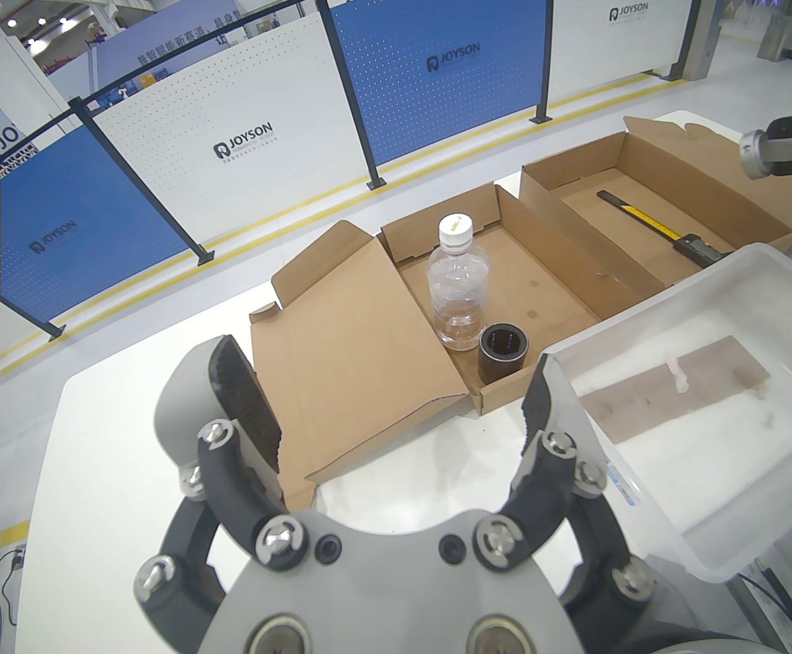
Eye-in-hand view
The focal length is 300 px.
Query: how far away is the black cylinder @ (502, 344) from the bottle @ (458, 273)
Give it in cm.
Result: approximately 10 cm
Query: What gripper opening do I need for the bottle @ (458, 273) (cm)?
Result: approximately 6 cm
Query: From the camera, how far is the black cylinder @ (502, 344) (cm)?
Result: approximately 34 cm
